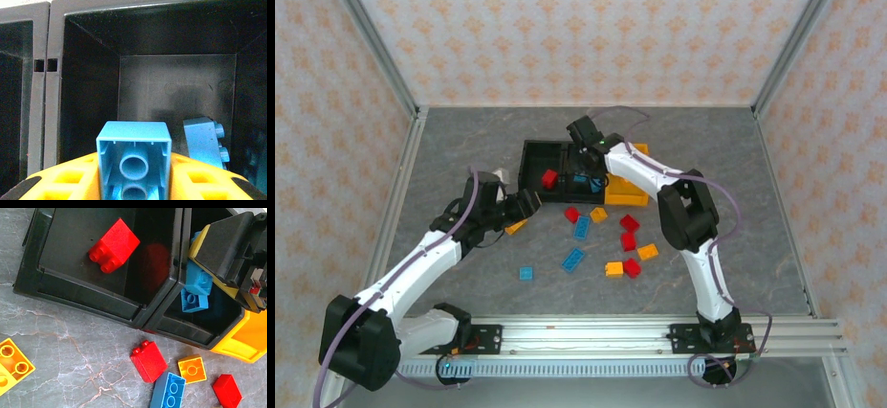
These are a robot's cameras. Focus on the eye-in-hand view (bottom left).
the small orange lego seen at (192,369) aperture needed: 3.4cm.
true width of the single red lego seen at (113,245): 3.2cm.
the single red lego seen at (113,245) longest visible dimension: 4.9cm.
farther object (the single red lego seen at (113,245) | the small orange lego seen at (192,369)): The small orange lego.
range the orange-yellow bin seen at (251,336) to the long blue lego seen at (167,400): 21.6cm.
the loose red lego seen at (149,361) distance from viewpoint: 25.3cm.
